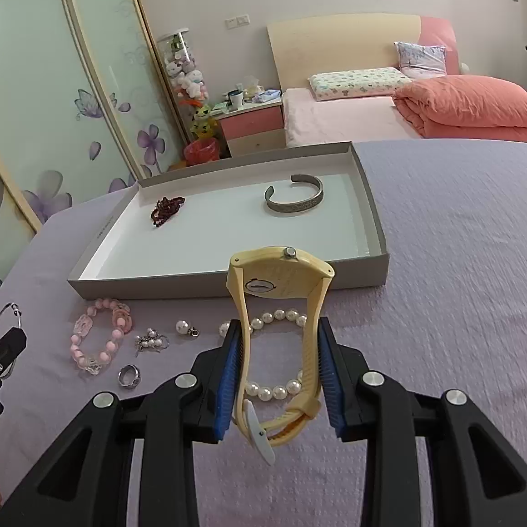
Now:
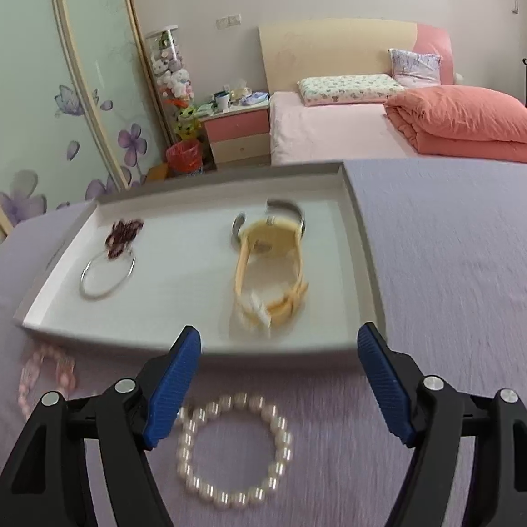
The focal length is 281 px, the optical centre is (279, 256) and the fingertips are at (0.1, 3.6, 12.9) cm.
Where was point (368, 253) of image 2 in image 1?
[373, 207]
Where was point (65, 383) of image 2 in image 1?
[121, 324]
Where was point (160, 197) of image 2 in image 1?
[198, 177]
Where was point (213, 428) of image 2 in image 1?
[256, 337]
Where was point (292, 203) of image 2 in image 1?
[311, 177]
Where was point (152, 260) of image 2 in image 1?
[195, 226]
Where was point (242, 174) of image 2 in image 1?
[267, 156]
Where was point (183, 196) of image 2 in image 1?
[218, 175]
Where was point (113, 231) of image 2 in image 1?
[158, 206]
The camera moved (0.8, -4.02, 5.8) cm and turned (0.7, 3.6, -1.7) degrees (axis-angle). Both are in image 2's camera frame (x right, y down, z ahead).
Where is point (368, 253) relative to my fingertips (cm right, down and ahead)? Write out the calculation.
Same point in image 1: (373, 207)
Lens distortion: too large to triangulate
Depth by eye ≈ 18.2 cm
Right of the camera ≈ 6.0 cm
Down from the camera ≈ -0.2 cm
Offset = (right, down, depth) - fingertips = (6.0, -0.2, 18.2) - (0.1, 3.6, 12.9) = (5.9, -3.8, 5.3) cm
Is that point where the fingertips would close? no
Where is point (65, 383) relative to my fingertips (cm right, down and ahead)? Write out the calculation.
Same point in image 1: (121, 324)
Lens distortion: too large to triangulate
Depth by eye ≈ 15.8 cm
Right of the camera ≈ -17.2 cm
Down from the camera ≈ 10.2 cm
Offset = (right, down, depth) - fingertips = (-17.2, 10.2, 15.8) - (0.1, 3.6, 12.9) = (-17.3, 6.6, 2.9) cm
Is that point where the fingertips would close? no
